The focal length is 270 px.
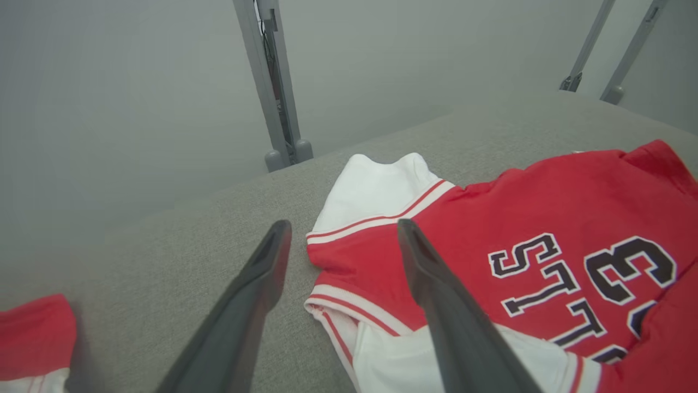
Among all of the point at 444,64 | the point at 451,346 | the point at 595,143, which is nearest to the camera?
the point at 451,346

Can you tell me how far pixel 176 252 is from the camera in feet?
0.837

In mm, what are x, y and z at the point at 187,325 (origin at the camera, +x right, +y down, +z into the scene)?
(-121, 88, 197)

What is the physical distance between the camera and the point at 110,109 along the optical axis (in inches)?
16.89

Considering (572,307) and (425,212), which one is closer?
(572,307)

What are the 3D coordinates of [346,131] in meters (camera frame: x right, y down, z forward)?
(-0.006, -0.195, 0.679)

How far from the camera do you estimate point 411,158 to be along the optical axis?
294 mm

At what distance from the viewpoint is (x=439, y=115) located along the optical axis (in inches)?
30.13

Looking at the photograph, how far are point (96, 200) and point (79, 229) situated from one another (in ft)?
0.278

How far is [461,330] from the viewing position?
6.3 centimetres

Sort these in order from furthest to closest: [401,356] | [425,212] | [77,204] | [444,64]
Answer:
[444,64]
[77,204]
[425,212]
[401,356]

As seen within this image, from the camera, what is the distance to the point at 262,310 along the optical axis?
76 mm

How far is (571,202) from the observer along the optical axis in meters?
0.243

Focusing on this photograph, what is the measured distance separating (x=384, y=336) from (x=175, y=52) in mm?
517

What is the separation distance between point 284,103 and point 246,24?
157 mm

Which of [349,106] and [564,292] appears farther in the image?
[349,106]

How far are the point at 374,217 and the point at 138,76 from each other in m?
0.461

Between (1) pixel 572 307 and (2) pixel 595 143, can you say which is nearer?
(1) pixel 572 307

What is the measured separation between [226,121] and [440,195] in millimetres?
456

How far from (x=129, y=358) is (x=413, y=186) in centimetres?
27.0

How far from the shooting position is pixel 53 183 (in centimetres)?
45.4

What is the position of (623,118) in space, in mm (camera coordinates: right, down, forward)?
(438, -144, 402)

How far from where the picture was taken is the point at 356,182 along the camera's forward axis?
0.279m
